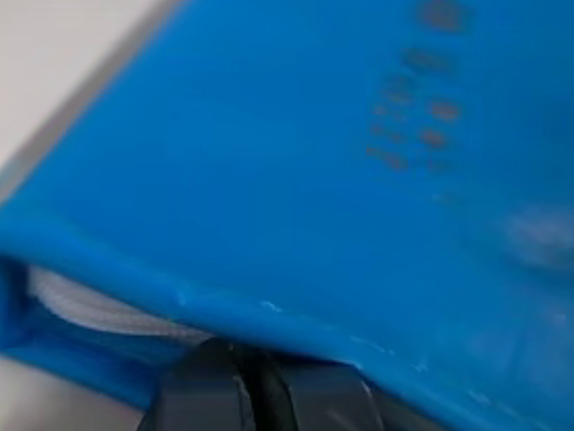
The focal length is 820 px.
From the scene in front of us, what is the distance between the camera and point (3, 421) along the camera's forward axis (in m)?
0.096

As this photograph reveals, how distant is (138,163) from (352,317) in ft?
0.114

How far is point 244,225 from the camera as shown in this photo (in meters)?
0.099

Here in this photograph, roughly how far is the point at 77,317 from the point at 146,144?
25mm

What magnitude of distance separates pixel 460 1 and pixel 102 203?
0.091 m

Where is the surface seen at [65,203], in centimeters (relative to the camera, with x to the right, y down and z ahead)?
(-2.7, -0.2, 9.6)

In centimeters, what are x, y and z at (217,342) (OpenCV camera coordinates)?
(-0.8, 1.4, 9.1)

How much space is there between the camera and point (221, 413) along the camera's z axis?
2.94 inches

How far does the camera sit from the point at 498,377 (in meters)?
0.091

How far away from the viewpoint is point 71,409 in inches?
3.90

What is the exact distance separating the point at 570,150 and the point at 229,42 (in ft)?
0.180

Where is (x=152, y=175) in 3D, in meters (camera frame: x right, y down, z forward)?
(-0.017, -0.005, 0.104)

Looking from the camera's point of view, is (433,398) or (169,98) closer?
(433,398)

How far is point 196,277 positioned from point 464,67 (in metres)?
0.072

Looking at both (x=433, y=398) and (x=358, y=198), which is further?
(x=358, y=198)

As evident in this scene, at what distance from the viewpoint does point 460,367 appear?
91 millimetres

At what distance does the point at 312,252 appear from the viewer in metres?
0.098

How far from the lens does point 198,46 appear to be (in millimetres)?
130

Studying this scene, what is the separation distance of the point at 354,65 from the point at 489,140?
0.078 ft

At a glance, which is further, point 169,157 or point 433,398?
point 169,157

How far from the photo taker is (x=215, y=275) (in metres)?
0.092
